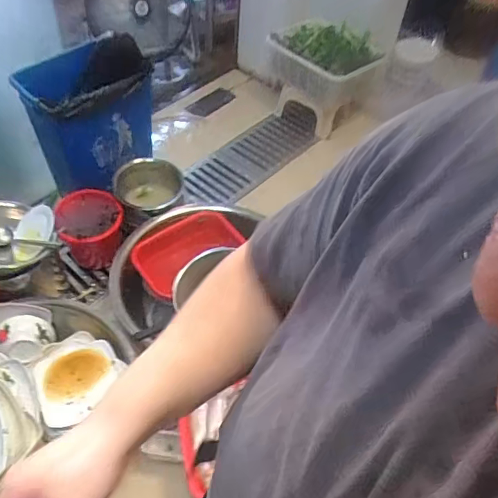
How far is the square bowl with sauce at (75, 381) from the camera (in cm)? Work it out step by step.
Edge pixels: (40, 411), (116, 360)
Real size ≈ 26.0 cm
Apparent size = sqrt((116 - 40)^2 + (411 - 360)^2) = 92 px
Focal length ≈ 490 px
Distance from the camera = focal length * real size / apparent size = 490 * 26.0 / 92 = 138.5 cm
